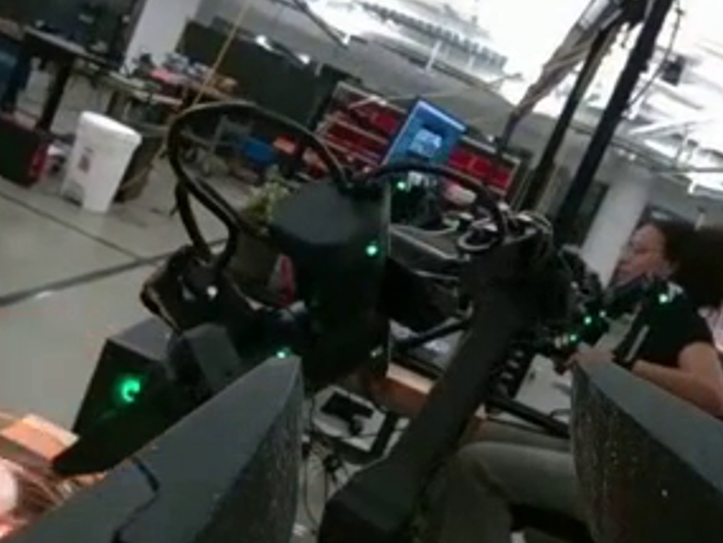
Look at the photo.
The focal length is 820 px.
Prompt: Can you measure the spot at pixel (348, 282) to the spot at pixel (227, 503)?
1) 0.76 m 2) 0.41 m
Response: 2

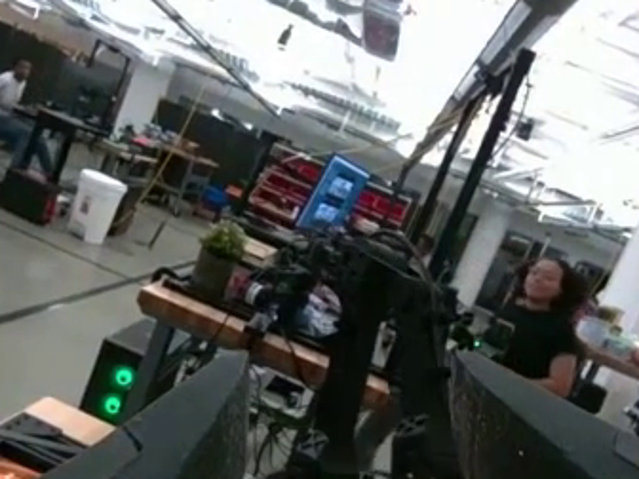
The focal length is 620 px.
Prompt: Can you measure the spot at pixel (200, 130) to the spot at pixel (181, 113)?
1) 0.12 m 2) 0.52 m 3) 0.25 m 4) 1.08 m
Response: 3

